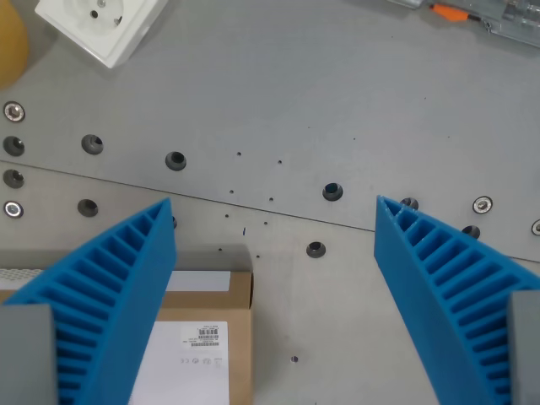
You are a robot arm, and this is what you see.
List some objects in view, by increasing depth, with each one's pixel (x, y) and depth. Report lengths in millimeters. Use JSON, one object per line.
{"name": "white power socket", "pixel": [110, 30], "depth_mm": 356}
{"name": "yellow round object", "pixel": [13, 39], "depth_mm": 376}
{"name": "brown cardboard box", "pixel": [233, 306], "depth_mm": 436}

